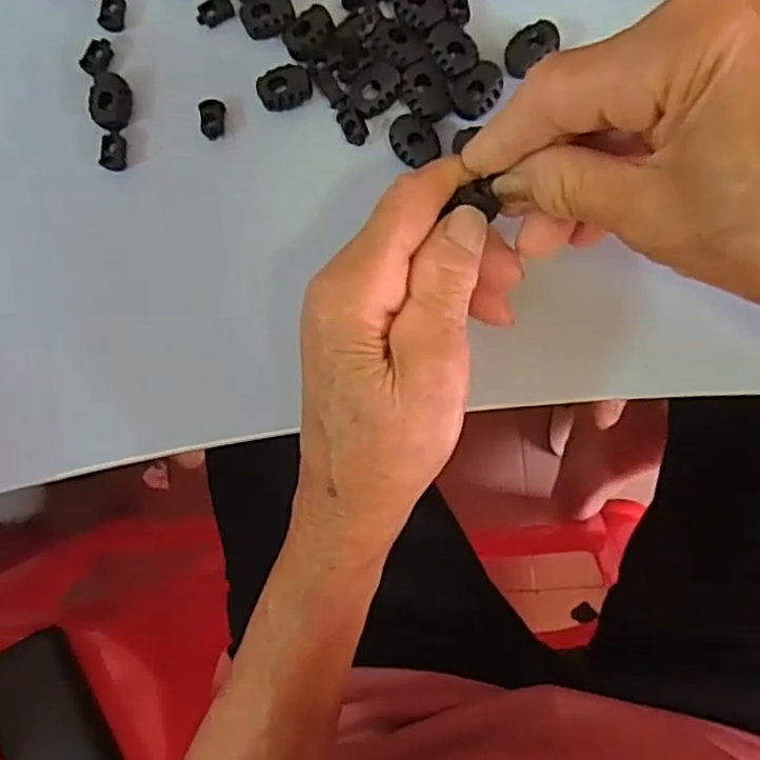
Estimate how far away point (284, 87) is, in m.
0.29
